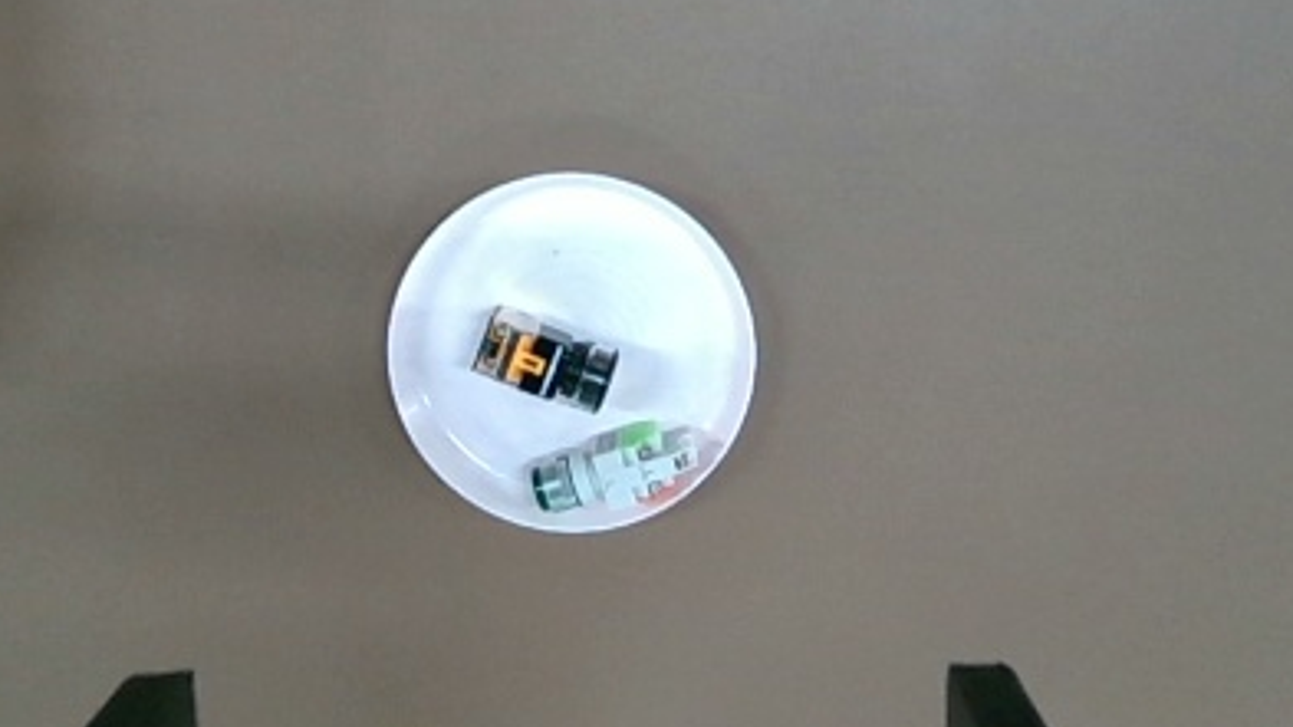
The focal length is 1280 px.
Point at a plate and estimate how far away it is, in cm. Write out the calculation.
Pixel: (593, 254)
Opposite edges: (389, 353), (755, 353)
Span in pixels = 755 - 389 = 366 px
Actual span ≈ 18.4 cm
Depth = focal length × actual span / span in pixels = 1280 × 18.4 / 366 = 64.3 cm
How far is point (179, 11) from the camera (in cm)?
63.4
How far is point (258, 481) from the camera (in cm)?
66.7
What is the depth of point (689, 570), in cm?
67.3
